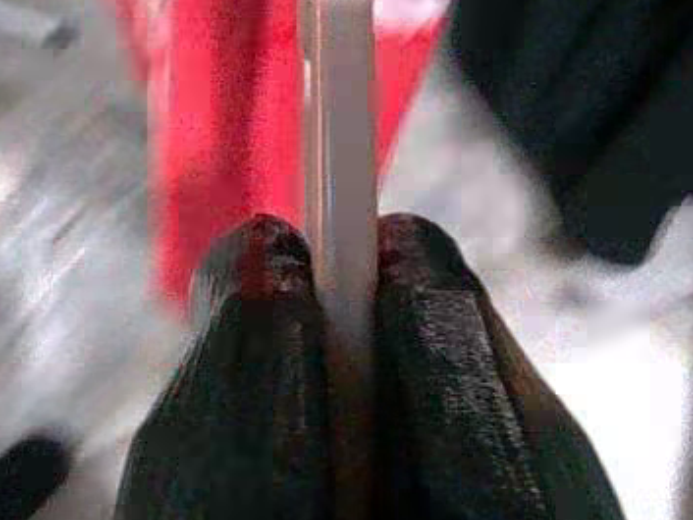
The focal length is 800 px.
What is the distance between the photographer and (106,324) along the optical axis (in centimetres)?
89.2

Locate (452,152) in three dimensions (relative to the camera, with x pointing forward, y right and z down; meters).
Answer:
(1.023, 0.133, -0.139)

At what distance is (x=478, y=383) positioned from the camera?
2.56 inches

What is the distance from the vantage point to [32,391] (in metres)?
0.853

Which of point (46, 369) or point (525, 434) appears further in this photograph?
point (46, 369)

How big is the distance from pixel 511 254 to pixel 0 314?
1.991 feet

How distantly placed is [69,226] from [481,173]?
0.520 m

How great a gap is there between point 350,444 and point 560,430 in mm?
19

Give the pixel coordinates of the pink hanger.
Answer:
(342, 30)

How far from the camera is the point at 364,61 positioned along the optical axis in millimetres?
83

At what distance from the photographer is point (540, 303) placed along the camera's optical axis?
957mm

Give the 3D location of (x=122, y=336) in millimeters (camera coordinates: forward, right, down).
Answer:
(887, -255, 87)

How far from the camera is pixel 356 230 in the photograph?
0.258 ft

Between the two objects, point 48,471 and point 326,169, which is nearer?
point 326,169

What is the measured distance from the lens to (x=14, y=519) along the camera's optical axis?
772 mm

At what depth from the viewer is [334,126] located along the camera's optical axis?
80 millimetres

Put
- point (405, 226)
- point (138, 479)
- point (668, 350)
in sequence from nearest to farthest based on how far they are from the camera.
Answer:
point (138, 479) → point (405, 226) → point (668, 350)
